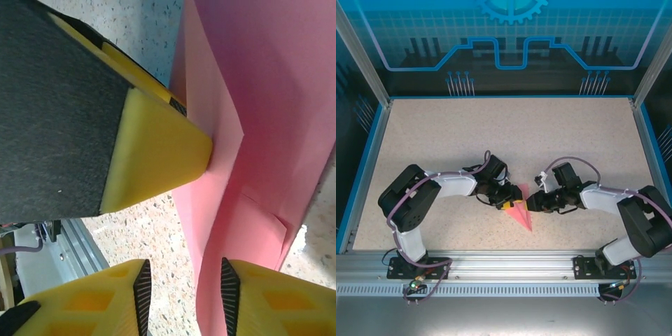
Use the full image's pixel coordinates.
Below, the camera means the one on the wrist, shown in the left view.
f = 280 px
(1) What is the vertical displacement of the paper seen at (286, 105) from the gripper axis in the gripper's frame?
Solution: 50 mm up
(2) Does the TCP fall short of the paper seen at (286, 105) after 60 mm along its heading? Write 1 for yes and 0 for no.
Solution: 0
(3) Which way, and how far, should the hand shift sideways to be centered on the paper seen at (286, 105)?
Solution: 36 mm right
